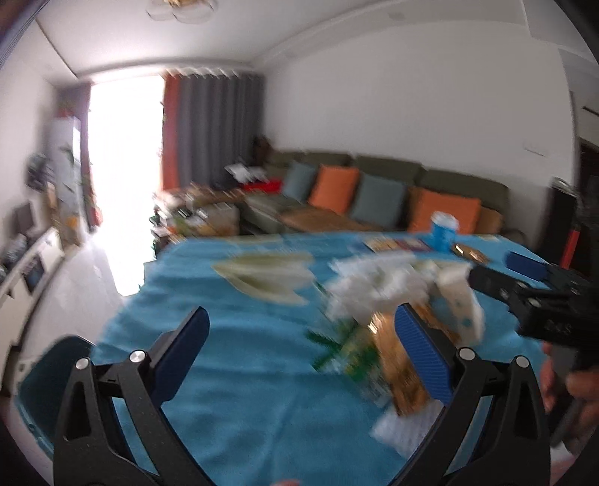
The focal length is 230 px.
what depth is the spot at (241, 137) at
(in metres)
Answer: ~3.504 metres
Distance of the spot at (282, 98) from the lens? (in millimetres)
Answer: ~3035 millimetres
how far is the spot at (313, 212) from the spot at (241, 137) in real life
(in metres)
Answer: ~2.466 metres
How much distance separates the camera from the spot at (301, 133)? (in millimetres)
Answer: ~2833 millimetres
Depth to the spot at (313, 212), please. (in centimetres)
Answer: ~189.9 centimetres
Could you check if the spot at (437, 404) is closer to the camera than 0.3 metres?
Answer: Yes
